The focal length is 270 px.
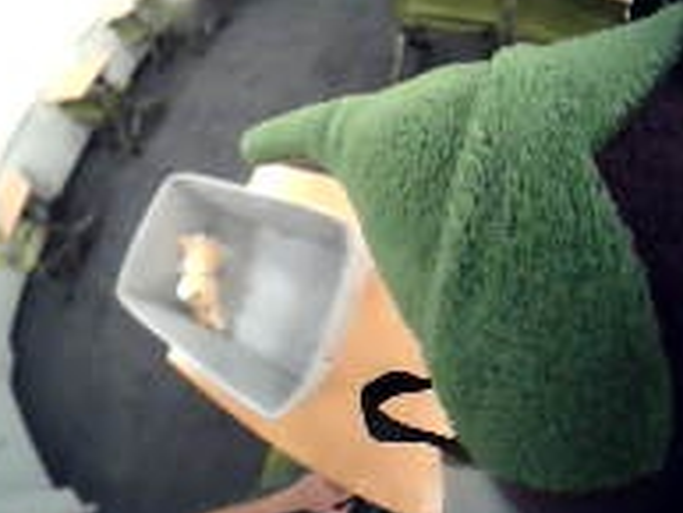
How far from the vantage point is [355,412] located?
1.401ft

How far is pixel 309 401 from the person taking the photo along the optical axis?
0.436 meters

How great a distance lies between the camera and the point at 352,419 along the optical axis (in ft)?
1.394

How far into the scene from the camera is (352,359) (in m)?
0.446
